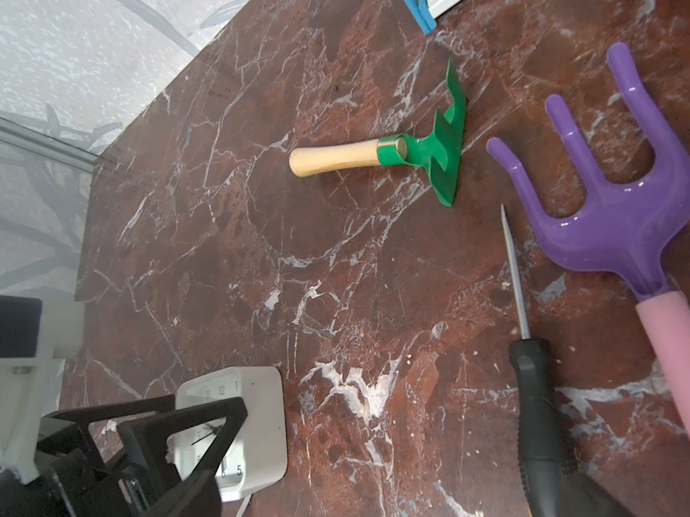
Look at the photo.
Input: Reading the camera's view from left to right, is the gripper reached after the screwdriver seen at <547, 461>?
Output: no
Input: If the screwdriver seen at <547, 461> were dragged vertically to the bottom of the photo, would the bottom-left quarter contain it?
Output: no
Input: Rotating the picture 90 degrees counterclockwise, which would sit farther right, the wooden handle seen at <330, 157> or the screwdriver seen at <547, 461>?
Output: the screwdriver
